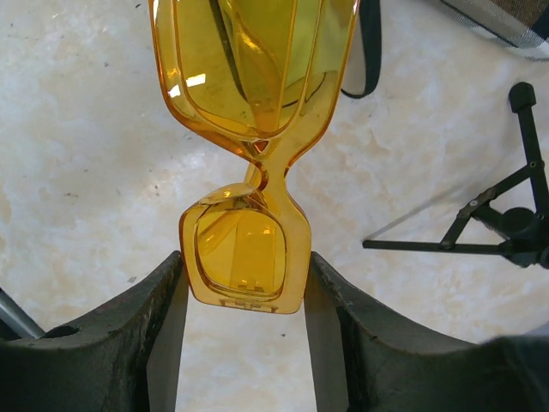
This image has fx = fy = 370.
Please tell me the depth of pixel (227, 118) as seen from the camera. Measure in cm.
Maybe 10.5 cm.
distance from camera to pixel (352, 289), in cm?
The camera is 10.4 cm from pixel (352, 289).
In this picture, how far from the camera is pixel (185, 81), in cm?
That's 9.6 cm.
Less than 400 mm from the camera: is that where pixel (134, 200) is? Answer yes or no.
yes
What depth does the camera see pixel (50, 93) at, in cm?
It's about 22.6 cm away.
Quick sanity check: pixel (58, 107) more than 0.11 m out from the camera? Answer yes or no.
yes
